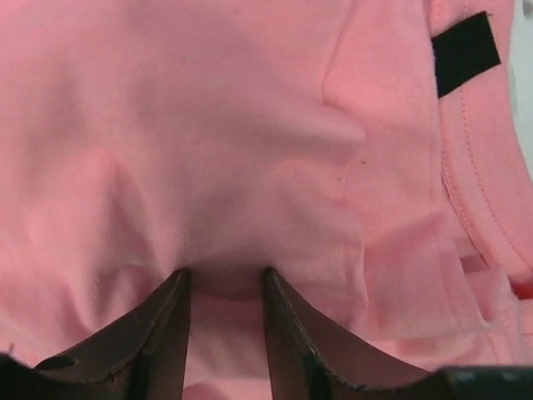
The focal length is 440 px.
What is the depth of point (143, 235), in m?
0.138
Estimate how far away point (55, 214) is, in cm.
13.6
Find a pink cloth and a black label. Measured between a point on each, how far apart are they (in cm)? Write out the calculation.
Pink cloth: at (198, 143), depth ≈ 12.5 cm
Black label: at (466, 51), depth ≈ 11.6 cm
Offset across the image ≈ 7.5 cm
Depth offset = 12.5 - 11.6 = 0.9 cm
Total distance = √(offset across the image² + depth offset²) = √(7.5² + 0.9²) = 7.6 cm
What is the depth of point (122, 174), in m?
0.130
